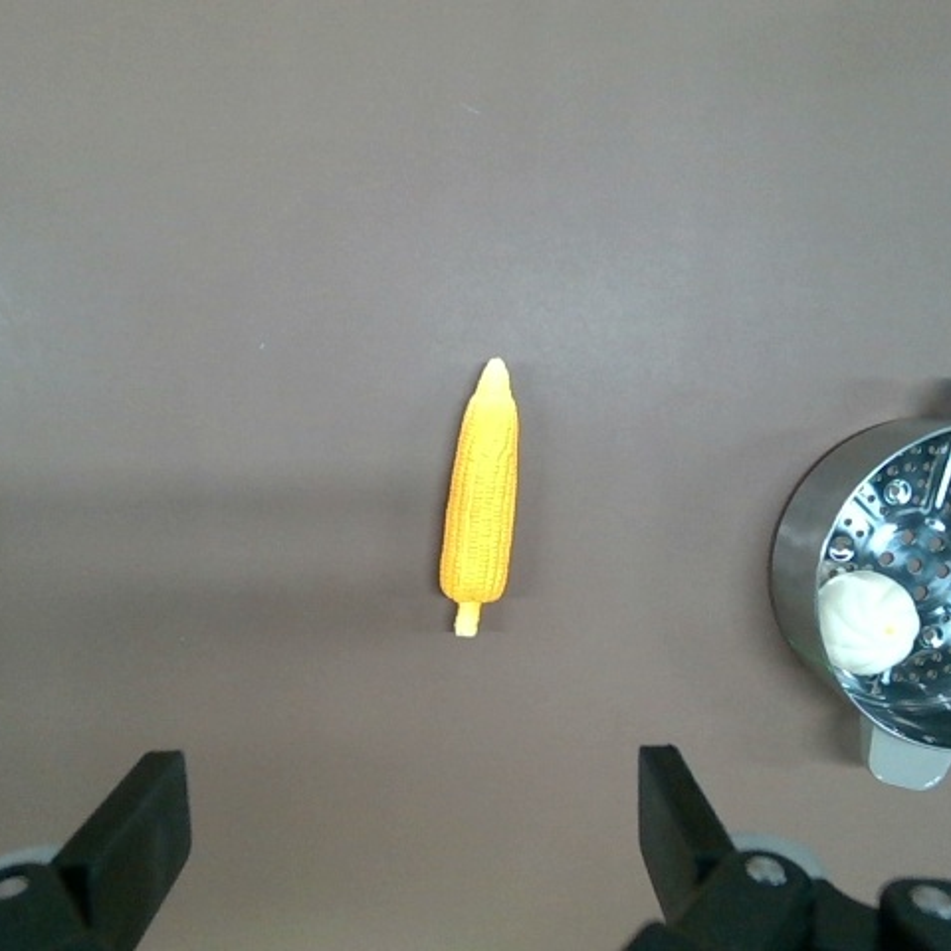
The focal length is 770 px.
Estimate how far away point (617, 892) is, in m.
0.637
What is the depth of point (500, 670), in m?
0.615
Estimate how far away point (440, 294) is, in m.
0.581
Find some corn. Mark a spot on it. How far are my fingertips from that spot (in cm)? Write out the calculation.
Where the fingertips would meet: at (416, 757), depth ~ 16.4 cm
Corn: at (486, 466), depth ~ 54.5 cm
Ahead = object depth - fingertip depth = 54.5 - 16.4 = 38.1 cm
Right of the fingertips ~ 2.5 cm
Down from the fingertips ~ -6.8 cm
Total distance = sqrt(ahead**2 + right**2 + down**2) = sqrt(38.1**2 + 2.5**2 + (-6.8)**2) = 38.8 cm
